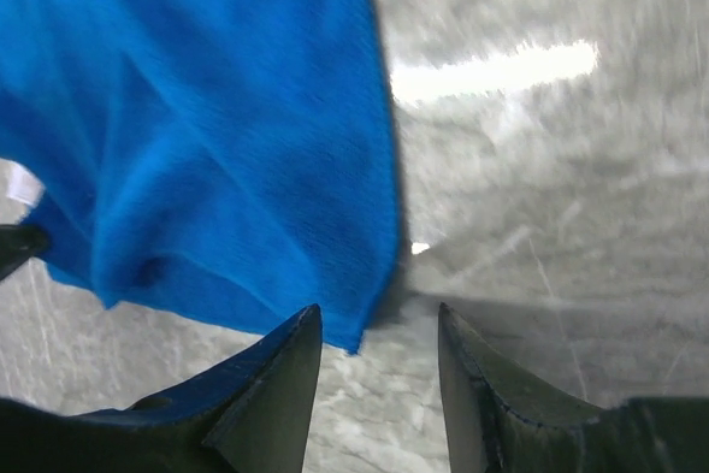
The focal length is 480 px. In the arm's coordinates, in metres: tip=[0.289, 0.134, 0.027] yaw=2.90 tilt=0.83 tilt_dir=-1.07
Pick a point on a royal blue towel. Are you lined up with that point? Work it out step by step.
Royal blue towel: at (199, 117)
Spot straight below the gripper: (405, 303)
Error right in the picture ≈ -0.067 m
Error up in the picture ≈ 0.062 m
Picture right, in the arm's axes = (cos(yaw), sin(yaw)) = (cos(2.90), sin(2.90)) = (-0.971, 0.239)
Picture up, in the arm's axes = (-sin(yaw), cos(yaw)) = (-0.239, -0.971)
Move = error right * picture right + error up * picture up = -0.067 * (-0.971, 0.239) + 0.062 * (-0.239, -0.971) = (0.050, -0.076) m
Goal = tip + move = (0.289, 0.134) + (0.050, -0.076) = (0.339, 0.058) m
Length of the move = sqrt(0.050^2 + (-0.076)^2) = 0.091 m
Lined up (within 0.02 m)? 0.091 >= 0.02, so no
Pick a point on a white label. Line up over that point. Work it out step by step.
White label: at (25, 189)
Spot straight below the gripper: (405, 303)
Error right in the picture ≈ -0.330 m
Error up in the picture ≈ 0.013 m
Picture right, in the arm's axes = (cos(yaw), sin(yaw)) = (cos(2.90), sin(2.90)) = (-0.971, 0.239)
Picture up, in the arm's axes = (-sin(yaw), cos(yaw)) = (-0.239, -0.971)
Move = error right * picture right + error up * picture up = -0.330 * (-0.971, 0.239) + 0.013 * (-0.239, -0.971) = (0.317, -0.091) m
Goal = tip + move = (0.289, 0.134) + (0.317, -0.091) = (0.606, 0.043) m
Length of the move = sqrt(0.317^2 + (-0.091)^2) = 0.330 m
Lined up before moving (within 0.02 m)? 0.330 >= 0.02, so no
